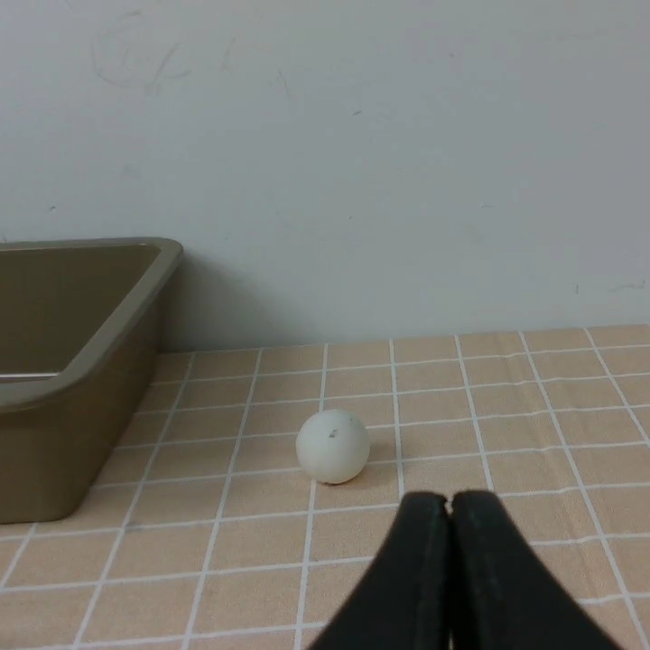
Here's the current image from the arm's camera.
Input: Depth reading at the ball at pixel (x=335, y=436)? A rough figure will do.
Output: 42 cm
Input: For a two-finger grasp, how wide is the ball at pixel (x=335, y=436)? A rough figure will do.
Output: 4 cm
